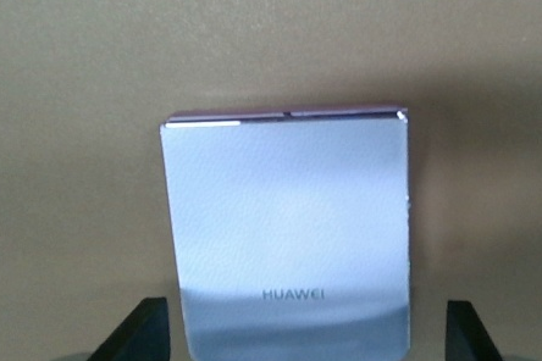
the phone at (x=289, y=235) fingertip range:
3.9 cm
